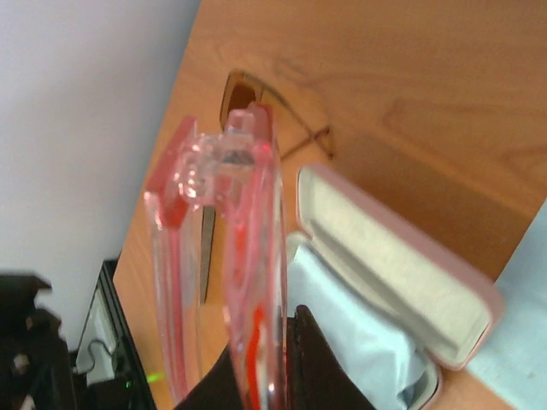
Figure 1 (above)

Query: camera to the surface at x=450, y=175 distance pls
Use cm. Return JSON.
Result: {"answer_cm": 22.1}
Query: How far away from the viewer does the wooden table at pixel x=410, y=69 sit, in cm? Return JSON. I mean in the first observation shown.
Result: {"answer_cm": 25.0}
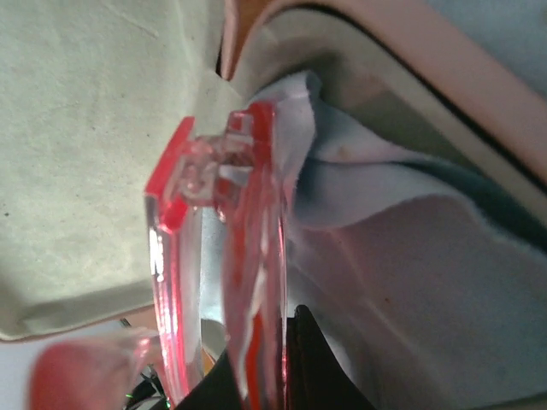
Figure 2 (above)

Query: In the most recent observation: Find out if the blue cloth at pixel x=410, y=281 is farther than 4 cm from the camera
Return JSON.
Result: {"answer": true}
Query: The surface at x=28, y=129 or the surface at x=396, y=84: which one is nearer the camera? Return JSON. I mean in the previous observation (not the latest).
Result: {"answer": "surface at x=396, y=84"}
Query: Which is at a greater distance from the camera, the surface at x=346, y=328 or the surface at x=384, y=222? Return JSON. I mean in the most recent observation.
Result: {"answer": "surface at x=346, y=328"}
